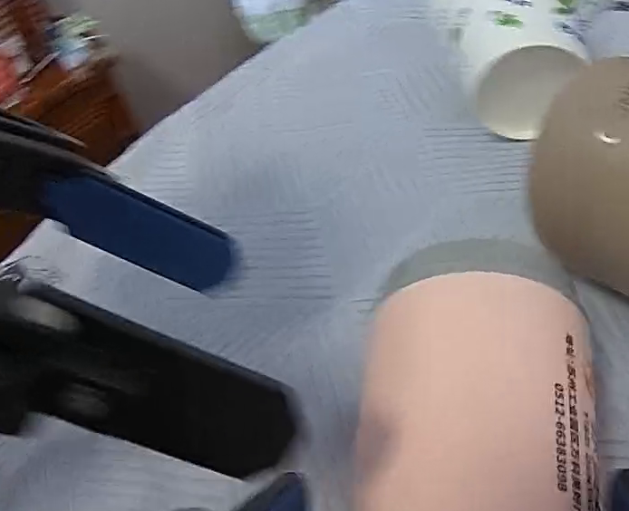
Ranking point (241, 130) and point (290, 214) by distance from the camera, which comes out farther?
point (241, 130)

How far apart are point (290, 214) and point (536, 75) in real space, point to point? Measure in centimeters. Number only.
11.9

Looking at this photo, would you say the pale grey ribbed cloth located at (303, 128) is nearer to the camera than point (140, 467)? (Y/N)
N

Give the depth of point (280, 287) relative to the camera. Measure in centimeters. Number only.
26.7

Which of these is closer to the viewer: point (536, 75) or point (505, 358)?
point (505, 358)

